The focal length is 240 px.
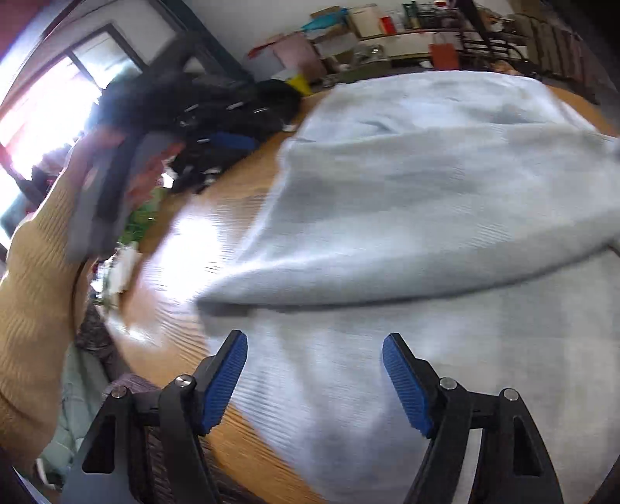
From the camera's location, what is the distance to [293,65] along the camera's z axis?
185.7 centimetres

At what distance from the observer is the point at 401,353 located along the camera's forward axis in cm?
9.3

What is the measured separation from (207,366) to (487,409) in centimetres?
10.6

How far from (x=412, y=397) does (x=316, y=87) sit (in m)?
2.806

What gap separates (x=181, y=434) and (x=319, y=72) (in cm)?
277.5

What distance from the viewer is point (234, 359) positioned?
0.099 meters

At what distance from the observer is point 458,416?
0.052m

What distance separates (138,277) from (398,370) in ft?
1.475

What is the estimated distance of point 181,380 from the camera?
7.0 cm

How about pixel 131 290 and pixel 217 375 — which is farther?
pixel 131 290

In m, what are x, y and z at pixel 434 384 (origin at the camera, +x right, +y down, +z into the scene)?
(0.045, 0.042, 0.070)

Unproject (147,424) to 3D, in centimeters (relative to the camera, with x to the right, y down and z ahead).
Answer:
(-5.7, 5.4, 5.5)

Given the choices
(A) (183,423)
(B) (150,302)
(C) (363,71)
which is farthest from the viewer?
(C) (363,71)

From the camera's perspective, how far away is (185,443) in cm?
4.5

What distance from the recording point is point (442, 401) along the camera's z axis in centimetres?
6.3

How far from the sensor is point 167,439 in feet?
0.145

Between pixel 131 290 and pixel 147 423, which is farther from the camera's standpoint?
pixel 131 290
